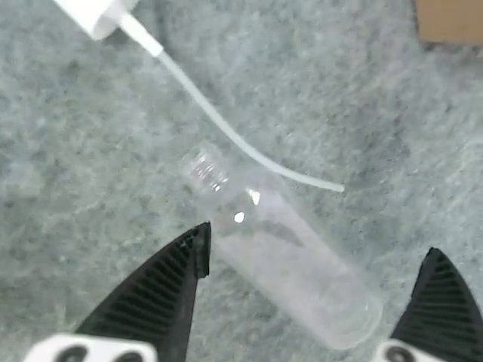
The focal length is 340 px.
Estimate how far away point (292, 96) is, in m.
0.158
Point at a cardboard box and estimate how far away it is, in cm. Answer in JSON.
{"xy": [445, 20], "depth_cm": 13.4}
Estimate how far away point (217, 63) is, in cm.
14.6
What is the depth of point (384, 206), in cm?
19.0
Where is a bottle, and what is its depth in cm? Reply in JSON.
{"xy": [266, 239], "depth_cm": 18.2}
